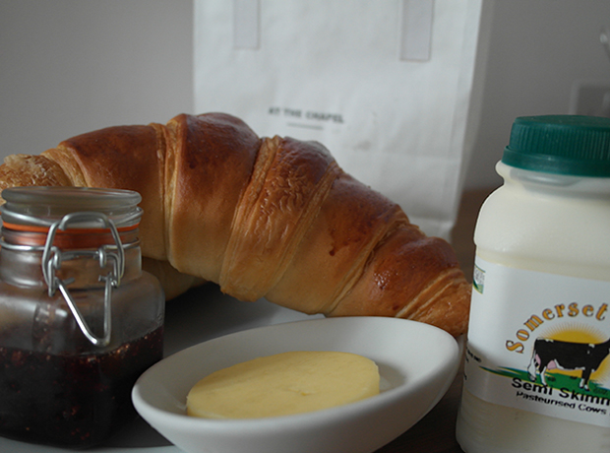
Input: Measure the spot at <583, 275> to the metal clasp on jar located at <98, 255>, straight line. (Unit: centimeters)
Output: 15.3 cm.
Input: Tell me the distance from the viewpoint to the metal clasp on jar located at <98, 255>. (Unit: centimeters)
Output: 26.8 cm.
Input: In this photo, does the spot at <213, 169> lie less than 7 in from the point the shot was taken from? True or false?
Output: False.
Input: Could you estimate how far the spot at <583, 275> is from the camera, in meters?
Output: 0.250 m.
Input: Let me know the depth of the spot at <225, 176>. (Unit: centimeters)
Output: 34.4 cm.
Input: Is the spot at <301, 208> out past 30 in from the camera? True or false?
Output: False.
